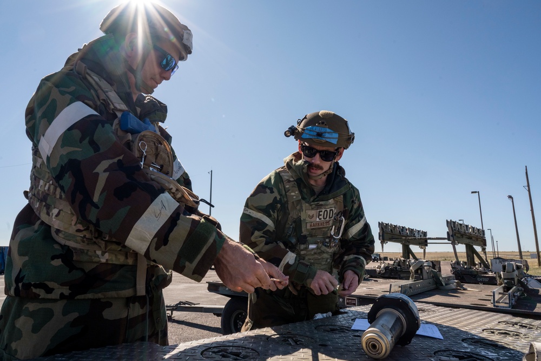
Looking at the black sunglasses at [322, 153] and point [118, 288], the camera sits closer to point [118, 288].
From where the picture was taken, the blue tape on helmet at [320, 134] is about 2.03 m away.
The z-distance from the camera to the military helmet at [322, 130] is 2.04 m.
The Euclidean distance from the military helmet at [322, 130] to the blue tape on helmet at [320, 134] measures 0.02 m.
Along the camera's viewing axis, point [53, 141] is 1.23 m out.
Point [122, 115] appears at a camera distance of 1.37 m.
